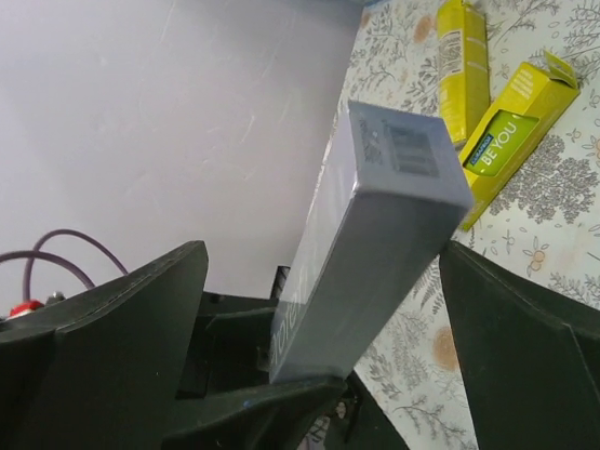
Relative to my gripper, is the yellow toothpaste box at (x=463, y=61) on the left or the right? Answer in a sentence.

To center on the yellow toothpaste box at (x=463, y=61), the arm must translate right.

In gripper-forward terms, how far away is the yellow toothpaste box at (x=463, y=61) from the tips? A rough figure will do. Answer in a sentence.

Depth-wise, along the approach, the yellow toothpaste box at (x=463, y=61) lies in front of the fingers by 29 centimeters.

